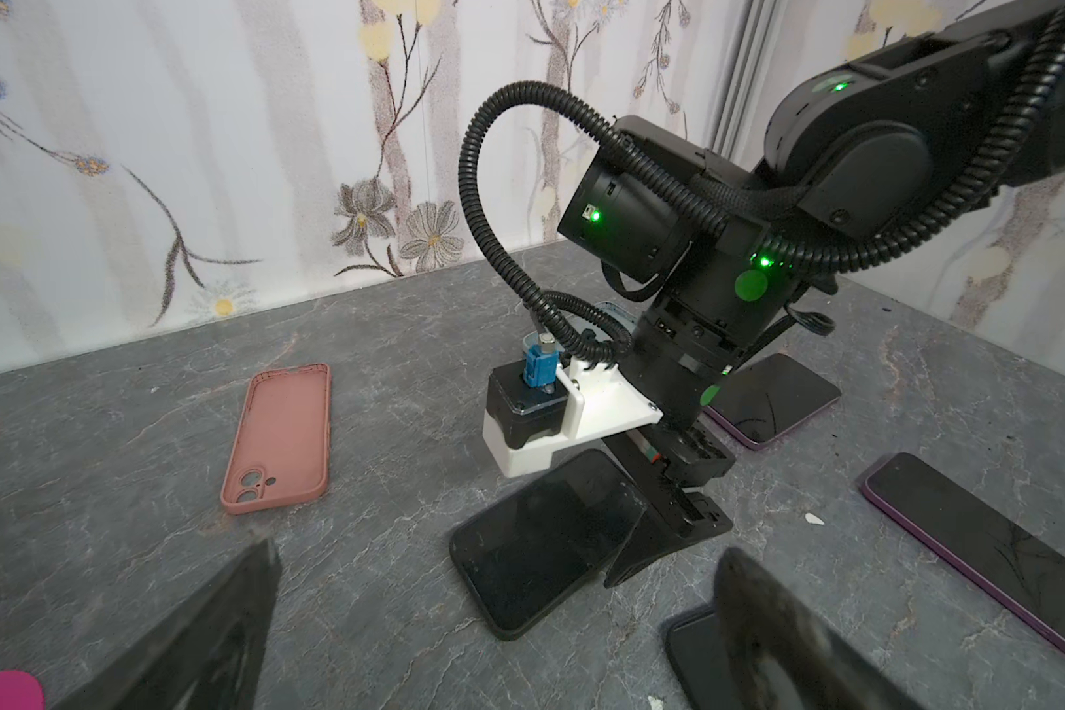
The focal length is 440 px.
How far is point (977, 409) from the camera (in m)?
0.440
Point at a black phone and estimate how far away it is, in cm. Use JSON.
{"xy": [538, 544], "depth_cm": 30.9}
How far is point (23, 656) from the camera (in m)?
0.256
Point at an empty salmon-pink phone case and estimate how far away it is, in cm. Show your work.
Pixel: (279, 437)
Edge pixels: (234, 438), (330, 440)
Size in pixels = sqrt((330 - 234)**2 + (440 - 438)**2) = 96 px
Real size ~ 8.3 cm
Depth = focal length * real size / size in pixels = 440 * 8.3 / 96 = 38.0 cm
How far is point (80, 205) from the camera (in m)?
0.446
